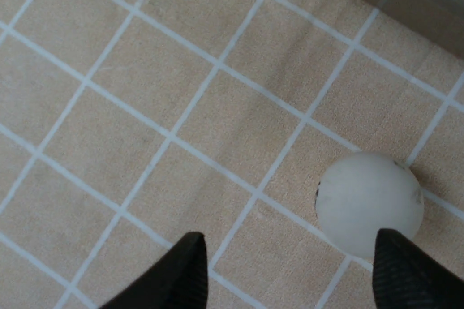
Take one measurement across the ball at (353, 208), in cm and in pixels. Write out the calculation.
Real size ≈ 3.8 cm
Edges: (319, 225), (416, 179)
Size in pixels = √((416 - 319)² + (225 - 179)²) = 107 px
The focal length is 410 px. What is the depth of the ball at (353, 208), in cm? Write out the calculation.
Depth = focal length × real size / size in pixels = 410 × 3.8 / 107 = 14.6 cm
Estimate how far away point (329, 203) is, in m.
0.15
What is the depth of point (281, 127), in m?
0.18
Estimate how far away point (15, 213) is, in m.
0.18
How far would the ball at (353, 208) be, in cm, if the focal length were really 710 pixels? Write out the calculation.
Depth = focal length × real size / size in pixels = 710 × 3.8 / 107 = 25.2 cm
